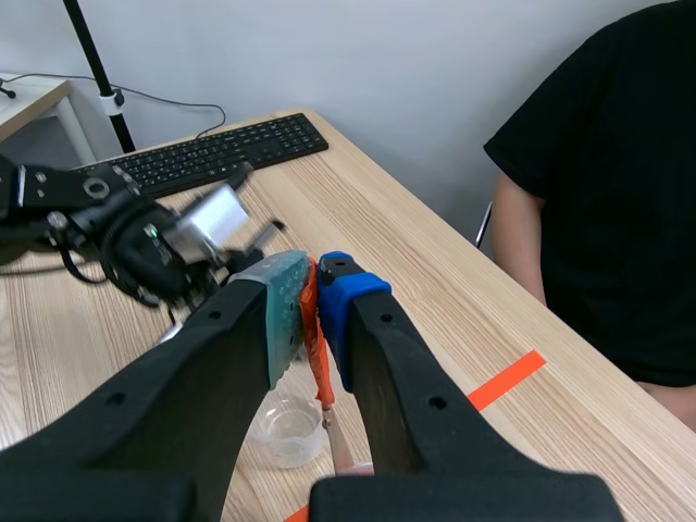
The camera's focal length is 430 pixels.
### farther from camera: the surface at (273, 430) than the surface at (473, 65)?
no

### From the camera, how far is the surface at (614, 440)? Reply in plain English.
Around 43.0 centimeters.

### distance camera the surface at (449, 16)
Reply in plain English.
Close to 73.1 centimeters.

### how far away is the surface at (244, 140) from the surface at (273, 430)
Reply in plain English.
Looks like 52.4 centimeters.

### how far past the surface at (483, 336) is the surface at (338, 25), depth-wise
Reply in plain English.
Estimated 25.2 centimeters.

### Please report the distance between the lens and the surface at (244, 140). Reply in plain English.
76.4 centimeters.

### In three-dimensional space, how far apart are the surface at (449, 16) and the surface at (614, 440)? Reply in plain English.
68.5 centimeters

